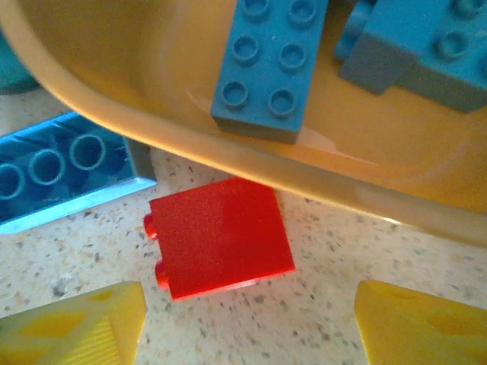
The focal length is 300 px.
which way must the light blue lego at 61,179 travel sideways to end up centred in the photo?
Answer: right
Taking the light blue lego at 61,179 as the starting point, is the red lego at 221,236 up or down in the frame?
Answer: down
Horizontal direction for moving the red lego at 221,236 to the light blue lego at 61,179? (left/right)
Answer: left
